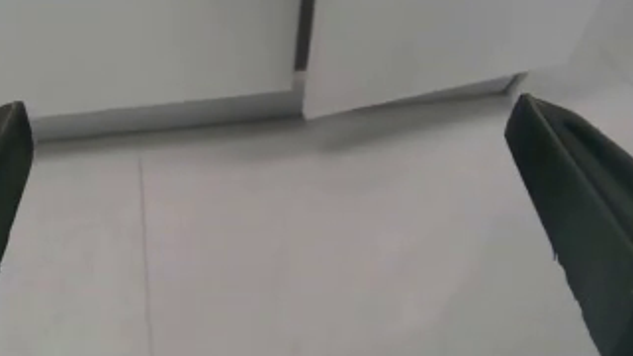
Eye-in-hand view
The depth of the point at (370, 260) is 85 cm.
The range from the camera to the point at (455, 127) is 100 cm.
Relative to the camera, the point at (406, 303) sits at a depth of 82 cm.
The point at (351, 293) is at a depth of 82 cm.
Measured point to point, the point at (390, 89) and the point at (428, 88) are 5 cm apart.
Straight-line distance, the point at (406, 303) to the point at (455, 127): 31 cm.
